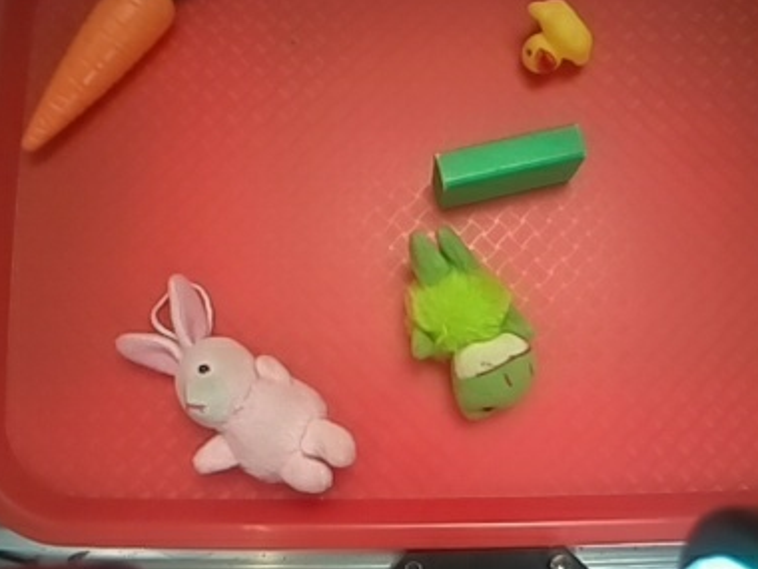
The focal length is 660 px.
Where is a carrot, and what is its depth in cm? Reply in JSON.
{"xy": [104, 46], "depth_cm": 29.8}
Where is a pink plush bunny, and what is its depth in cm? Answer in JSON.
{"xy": [244, 398], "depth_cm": 27.2}
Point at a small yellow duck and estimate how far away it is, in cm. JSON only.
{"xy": [561, 36], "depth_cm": 29.9}
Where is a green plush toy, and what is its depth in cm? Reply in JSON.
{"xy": [467, 334], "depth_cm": 28.4}
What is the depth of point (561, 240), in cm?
30.8
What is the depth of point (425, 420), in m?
0.299
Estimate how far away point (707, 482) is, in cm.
29.9
